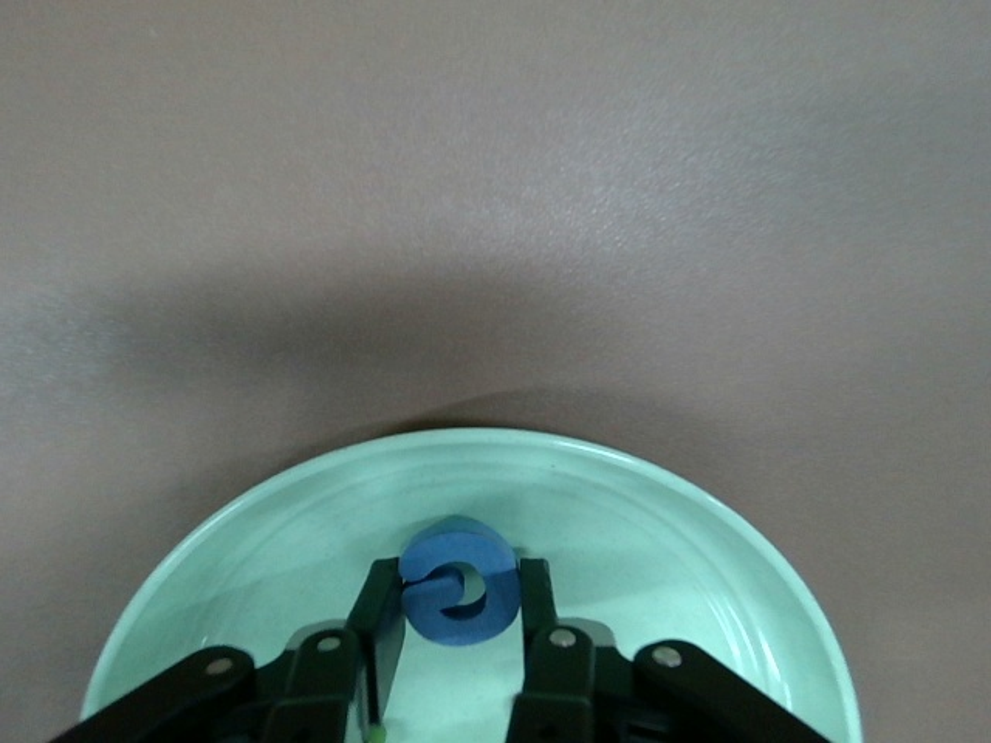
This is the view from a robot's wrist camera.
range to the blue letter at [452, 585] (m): 0.147
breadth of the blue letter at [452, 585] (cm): 2.8
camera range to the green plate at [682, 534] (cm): 16.0
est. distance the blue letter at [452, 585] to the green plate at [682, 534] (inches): 2.5
